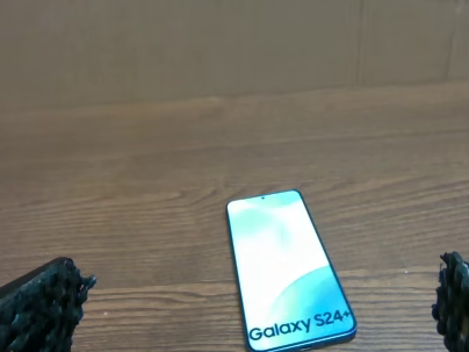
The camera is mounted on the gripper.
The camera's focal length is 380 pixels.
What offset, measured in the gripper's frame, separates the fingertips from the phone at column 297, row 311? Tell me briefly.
That's 2.5 centimetres to the right, 14.9 centimetres down and 11.4 centimetres forward.
